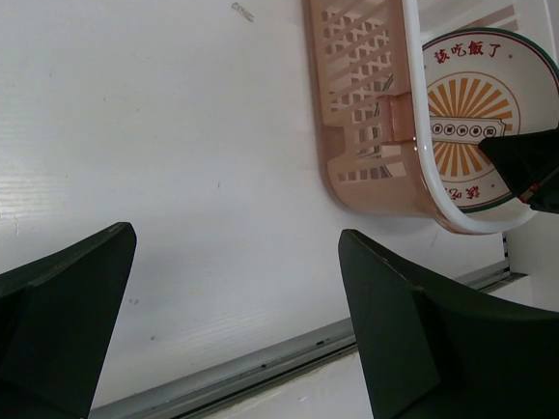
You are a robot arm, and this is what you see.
Q1. State the lateral offset of the plate near (491, 80) with respect to the gripper tips.
A1. 253 millimeters right.

Q2. Along the approach vector, what's the offset from the TCP to the plate near (491, 80)?
A2. Approx. 254 millimeters.

